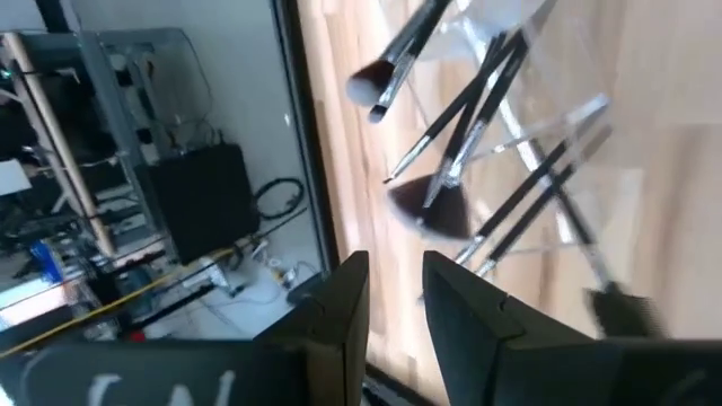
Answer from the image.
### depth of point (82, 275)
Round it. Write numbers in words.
Eight feet.

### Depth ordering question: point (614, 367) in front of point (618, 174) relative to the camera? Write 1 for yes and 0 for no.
1

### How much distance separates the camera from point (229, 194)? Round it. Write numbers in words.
Eight feet.

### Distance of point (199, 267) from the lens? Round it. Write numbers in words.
Ten feet.

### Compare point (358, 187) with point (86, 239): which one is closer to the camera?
Point (358, 187).

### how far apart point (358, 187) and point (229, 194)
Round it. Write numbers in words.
Seven feet.

